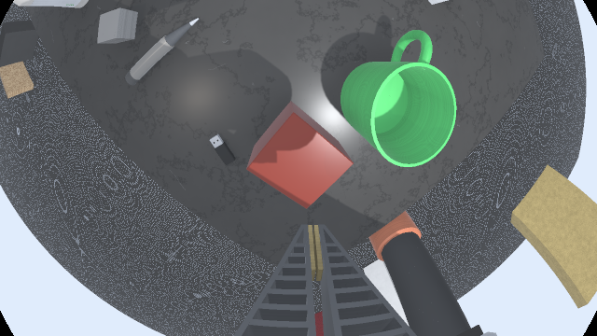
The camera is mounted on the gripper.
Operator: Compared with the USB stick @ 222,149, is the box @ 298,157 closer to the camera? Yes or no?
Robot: Yes.
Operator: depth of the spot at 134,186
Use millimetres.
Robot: 937 millimetres.
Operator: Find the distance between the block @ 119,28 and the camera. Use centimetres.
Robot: 12.4 centimetres.
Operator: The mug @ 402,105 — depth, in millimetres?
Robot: 217 millimetres.
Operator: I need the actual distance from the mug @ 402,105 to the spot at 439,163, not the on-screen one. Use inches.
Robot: 4.9 inches.
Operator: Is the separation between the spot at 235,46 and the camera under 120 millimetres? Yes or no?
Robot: No.
